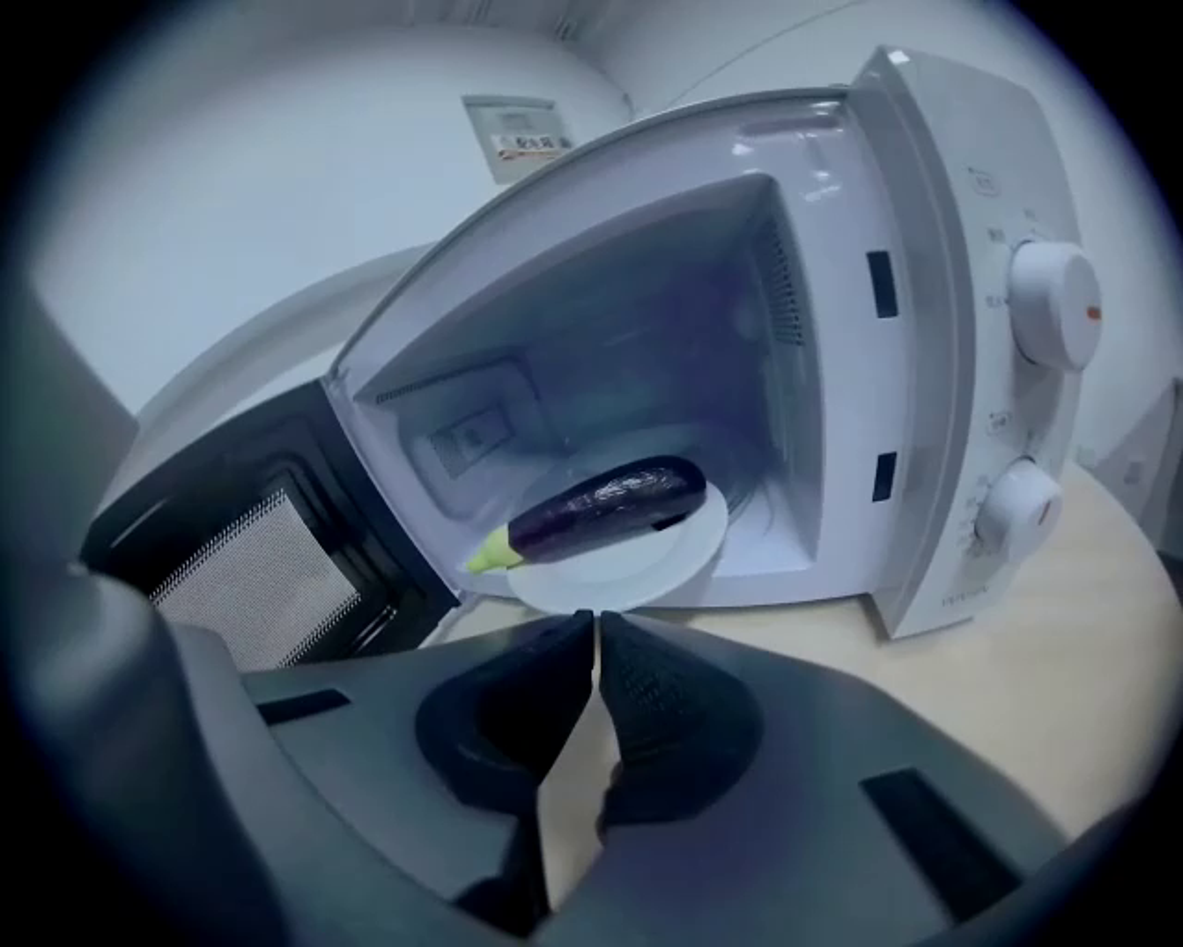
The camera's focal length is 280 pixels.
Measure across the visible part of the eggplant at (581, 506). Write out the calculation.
True size ≈ 4.1 cm
Edges: (574, 484), (593, 544)
Apparent size = √((593 - 574)² + (544 - 484)²) = 63 px
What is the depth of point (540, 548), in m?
0.177
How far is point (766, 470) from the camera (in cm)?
21.8
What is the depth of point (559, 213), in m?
0.080
